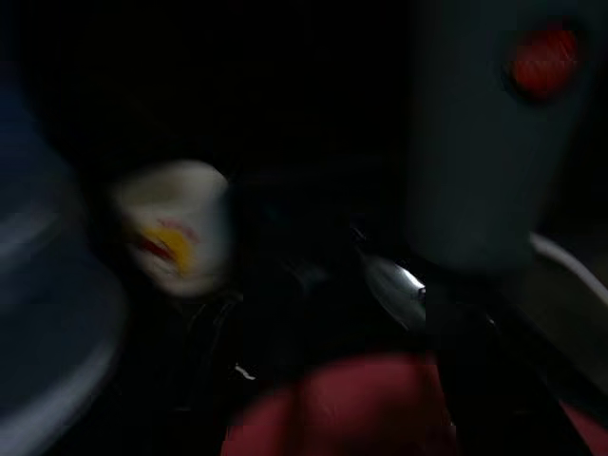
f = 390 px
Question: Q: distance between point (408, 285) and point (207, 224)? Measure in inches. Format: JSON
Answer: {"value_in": 6.0}

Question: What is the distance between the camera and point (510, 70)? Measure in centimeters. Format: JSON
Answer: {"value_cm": 23.3}

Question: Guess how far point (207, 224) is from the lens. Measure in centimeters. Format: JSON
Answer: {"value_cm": 29.0}

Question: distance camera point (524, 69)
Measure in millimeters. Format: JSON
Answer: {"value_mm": 232}

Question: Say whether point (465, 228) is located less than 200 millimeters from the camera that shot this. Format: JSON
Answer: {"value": false}

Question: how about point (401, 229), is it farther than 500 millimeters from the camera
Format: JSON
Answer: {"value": false}

